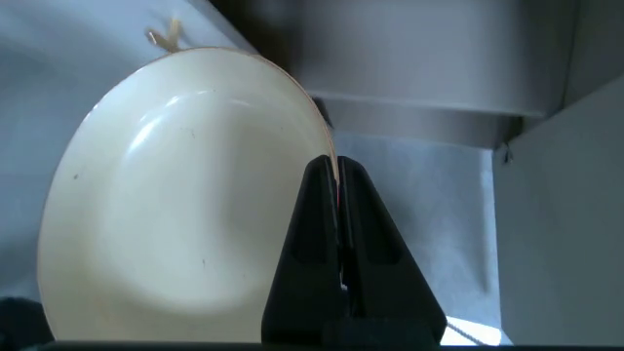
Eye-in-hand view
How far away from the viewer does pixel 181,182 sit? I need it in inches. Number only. 6.6
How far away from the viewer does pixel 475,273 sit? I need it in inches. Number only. 32.5
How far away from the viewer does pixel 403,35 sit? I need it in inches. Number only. 20.3
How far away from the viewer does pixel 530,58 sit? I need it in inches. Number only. 17.7
